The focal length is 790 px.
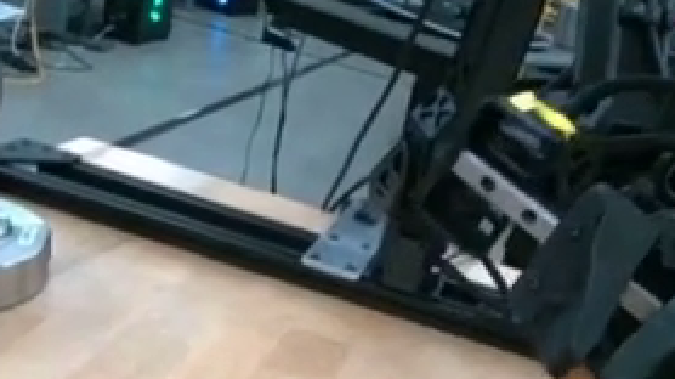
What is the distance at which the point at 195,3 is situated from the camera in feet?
20.27

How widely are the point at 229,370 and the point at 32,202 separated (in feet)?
0.90

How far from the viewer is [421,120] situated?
59.4cm

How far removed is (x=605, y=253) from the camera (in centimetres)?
24.7

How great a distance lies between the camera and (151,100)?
4.03m

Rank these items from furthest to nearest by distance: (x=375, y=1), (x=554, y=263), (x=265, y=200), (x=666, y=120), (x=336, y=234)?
(x=375, y=1), (x=265, y=200), (x=336, y=234), (x=666, y=120), (x=554, y=263)

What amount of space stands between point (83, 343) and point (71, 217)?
194 mm

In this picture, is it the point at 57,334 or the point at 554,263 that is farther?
the point at 57,334

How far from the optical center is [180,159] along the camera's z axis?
3292mm

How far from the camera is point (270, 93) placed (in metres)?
4.59

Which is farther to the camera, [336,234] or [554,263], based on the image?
[336,234]

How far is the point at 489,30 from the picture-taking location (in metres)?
0.55

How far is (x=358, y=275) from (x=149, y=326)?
0.565ft

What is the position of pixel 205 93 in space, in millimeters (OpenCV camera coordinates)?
(-680, -494, 4321)

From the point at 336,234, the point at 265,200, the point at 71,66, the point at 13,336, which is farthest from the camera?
the point at 71,66

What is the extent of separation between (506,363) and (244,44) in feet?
16.81

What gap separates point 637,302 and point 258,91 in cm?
440.9

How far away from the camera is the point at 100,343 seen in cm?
51.3

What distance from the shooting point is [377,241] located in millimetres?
695

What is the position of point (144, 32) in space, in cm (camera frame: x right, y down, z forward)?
(-117.5, -95.6, 516.3)

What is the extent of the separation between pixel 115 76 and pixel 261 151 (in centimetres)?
112.1

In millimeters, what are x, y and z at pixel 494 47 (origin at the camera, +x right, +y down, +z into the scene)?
(111, -99, 555)

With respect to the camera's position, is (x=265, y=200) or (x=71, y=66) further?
(x=71, y=66)
